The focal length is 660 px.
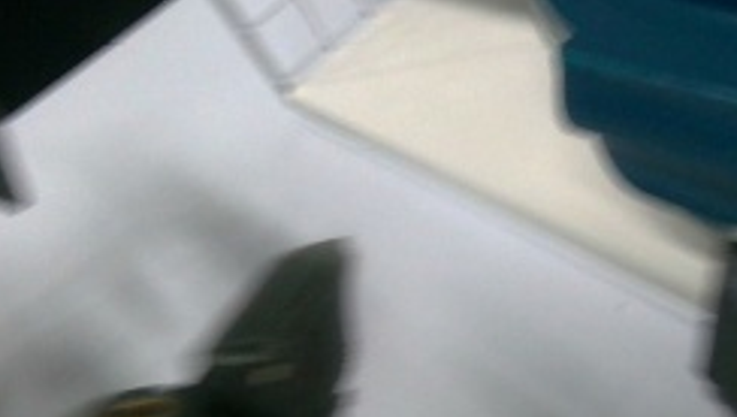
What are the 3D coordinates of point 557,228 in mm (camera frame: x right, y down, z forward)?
(55, 6, 186)

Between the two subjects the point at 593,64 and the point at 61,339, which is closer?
the point at 593,64

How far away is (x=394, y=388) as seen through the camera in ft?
0.615

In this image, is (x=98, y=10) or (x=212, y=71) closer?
(x=212, y=71)

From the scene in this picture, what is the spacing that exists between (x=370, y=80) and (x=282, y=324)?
0.693ft

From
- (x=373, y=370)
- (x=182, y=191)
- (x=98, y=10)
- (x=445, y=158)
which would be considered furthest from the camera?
(x=98, y=10)

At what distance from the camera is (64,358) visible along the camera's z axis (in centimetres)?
26.2

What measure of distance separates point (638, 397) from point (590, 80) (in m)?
0.083

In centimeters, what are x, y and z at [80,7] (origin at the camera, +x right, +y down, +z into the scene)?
(-19.3, -13.6, 49.1)

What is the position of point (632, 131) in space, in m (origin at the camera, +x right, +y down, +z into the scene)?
(0.048, -0.014, 0.116)

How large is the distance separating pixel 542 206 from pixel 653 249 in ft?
0.123

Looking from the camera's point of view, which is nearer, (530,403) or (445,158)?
(530,403)

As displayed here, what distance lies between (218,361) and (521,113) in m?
0.172

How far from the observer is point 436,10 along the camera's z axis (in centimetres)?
29.2

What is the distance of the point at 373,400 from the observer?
0.617 ft

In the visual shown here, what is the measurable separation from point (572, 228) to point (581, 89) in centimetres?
7.0

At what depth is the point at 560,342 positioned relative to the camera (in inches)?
6.81

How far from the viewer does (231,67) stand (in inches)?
14.47

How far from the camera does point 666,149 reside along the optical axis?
0.112 metres

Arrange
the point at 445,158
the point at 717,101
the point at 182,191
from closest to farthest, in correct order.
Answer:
1. the point at 717,101
2. the point at 445,158
3. the point at 182,191

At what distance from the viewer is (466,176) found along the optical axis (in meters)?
0.215

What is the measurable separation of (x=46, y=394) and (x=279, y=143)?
0.132 metres

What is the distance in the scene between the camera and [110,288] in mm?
281
